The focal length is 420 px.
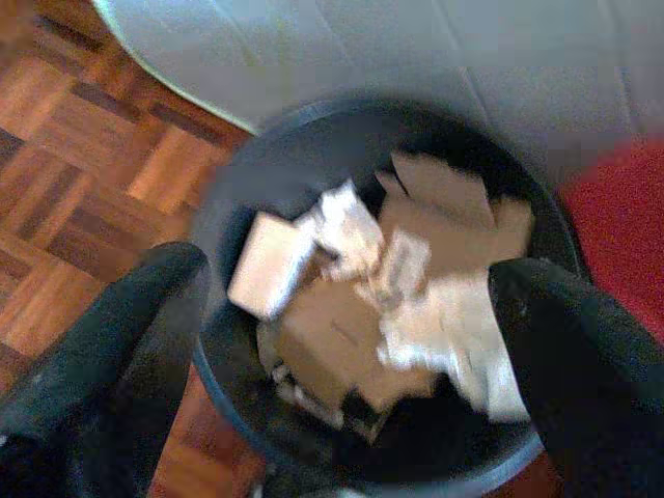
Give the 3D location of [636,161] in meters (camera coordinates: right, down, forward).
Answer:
(0.185, -0.050, 0.250)

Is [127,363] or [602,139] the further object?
[602,139]

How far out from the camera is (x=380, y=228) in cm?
44.6

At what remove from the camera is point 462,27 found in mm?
318

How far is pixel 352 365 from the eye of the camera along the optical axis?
0.341 metres

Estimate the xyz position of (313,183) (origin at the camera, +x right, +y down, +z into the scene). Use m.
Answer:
(-0.016, -0.060, 0.409)

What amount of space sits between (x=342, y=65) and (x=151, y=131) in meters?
0.353

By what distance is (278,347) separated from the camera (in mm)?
389

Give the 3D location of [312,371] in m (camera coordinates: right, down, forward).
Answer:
(-0.015, 0.108, 0.354)

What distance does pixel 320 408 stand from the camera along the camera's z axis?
35.4cm

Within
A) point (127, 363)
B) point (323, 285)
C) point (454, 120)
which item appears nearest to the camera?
point (127, 363)

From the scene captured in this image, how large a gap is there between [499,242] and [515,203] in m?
0.035

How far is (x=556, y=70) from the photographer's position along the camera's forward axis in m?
0.316

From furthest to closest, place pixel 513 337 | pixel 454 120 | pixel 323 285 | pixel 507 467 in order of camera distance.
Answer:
1. pixel 323 285
2. pixel 454 120
3. pixel 507 467
4. pixel 513 337

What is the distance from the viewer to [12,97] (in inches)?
24.96

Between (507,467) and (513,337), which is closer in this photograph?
(513,337)

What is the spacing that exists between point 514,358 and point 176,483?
21.02 inches

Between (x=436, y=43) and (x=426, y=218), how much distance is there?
0.515 feet

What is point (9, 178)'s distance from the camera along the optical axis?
1.975 feet

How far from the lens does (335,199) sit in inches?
17.43

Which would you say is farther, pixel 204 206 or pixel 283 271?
pixel 283 271

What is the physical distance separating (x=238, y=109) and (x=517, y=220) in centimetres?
41.1

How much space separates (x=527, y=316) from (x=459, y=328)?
265mm
